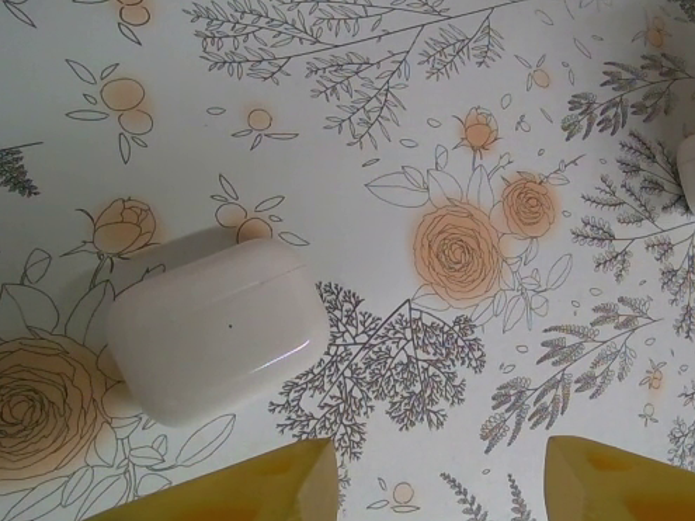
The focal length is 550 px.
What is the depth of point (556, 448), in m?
0.083
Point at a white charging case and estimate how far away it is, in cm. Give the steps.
Pixel: (209, 334)
Endpoints: (191, 263), (245, 400)
Apparent span = sqrt((245 - 191)**2 + (400 - 263)**2) = 147 px
Physical span ~ 4.3 cm
Distance from the camera = focal length * physical span / apparent span = 550 * 4.3 / 147 = 16.1 cm
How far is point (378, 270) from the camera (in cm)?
20.2
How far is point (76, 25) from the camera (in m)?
0.174
